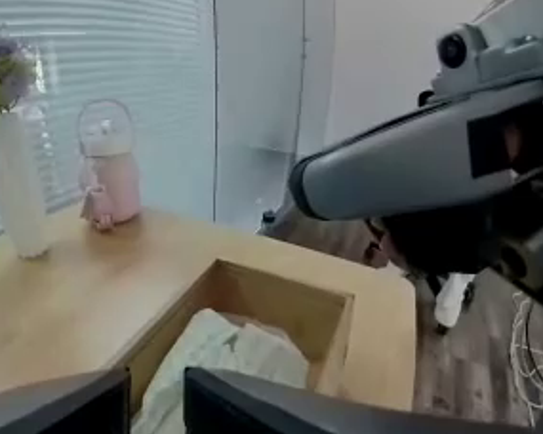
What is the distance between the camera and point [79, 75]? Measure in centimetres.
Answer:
43.8 cm
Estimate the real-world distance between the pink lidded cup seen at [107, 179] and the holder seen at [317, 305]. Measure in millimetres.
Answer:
351 mm
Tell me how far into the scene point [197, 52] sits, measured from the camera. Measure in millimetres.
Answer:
763 mm
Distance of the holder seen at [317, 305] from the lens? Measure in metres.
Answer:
0.224 m
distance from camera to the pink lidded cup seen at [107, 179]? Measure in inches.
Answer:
15.3 in
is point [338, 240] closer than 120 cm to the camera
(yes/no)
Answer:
no
